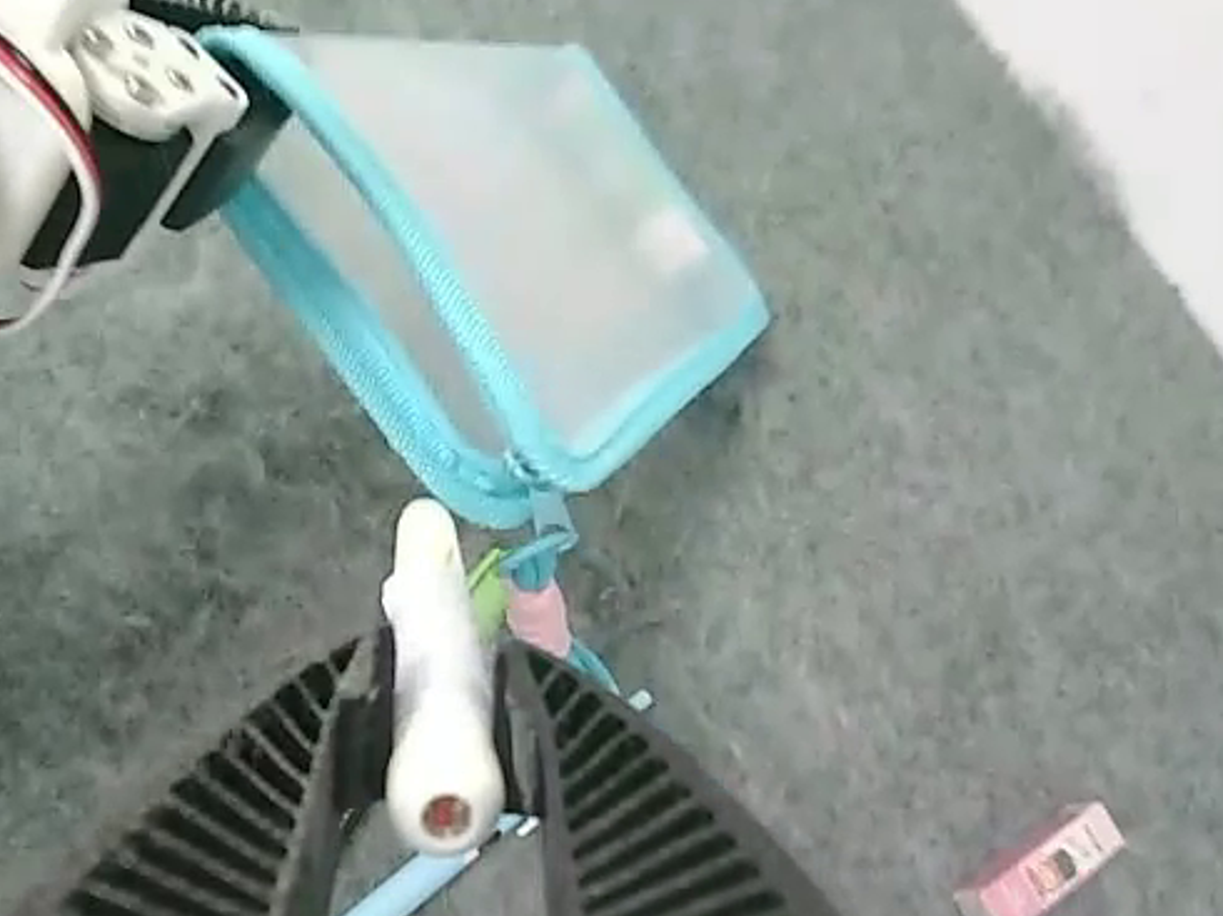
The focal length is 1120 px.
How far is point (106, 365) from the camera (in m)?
0.34
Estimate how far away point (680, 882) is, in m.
0.09
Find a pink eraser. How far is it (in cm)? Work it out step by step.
Position in the image: (1037, 872)
Edges: (1026, 849), (1061, 898)
Apparent size = √((1061 − 1026)² + (898 − 849)²) = 60 px
True size ≈ 2.0 cm
Depth = focal length × true size ÷ apparent size = 1120 × 2.0 ÷ 60 = 37.3 cm
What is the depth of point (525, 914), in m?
0.33
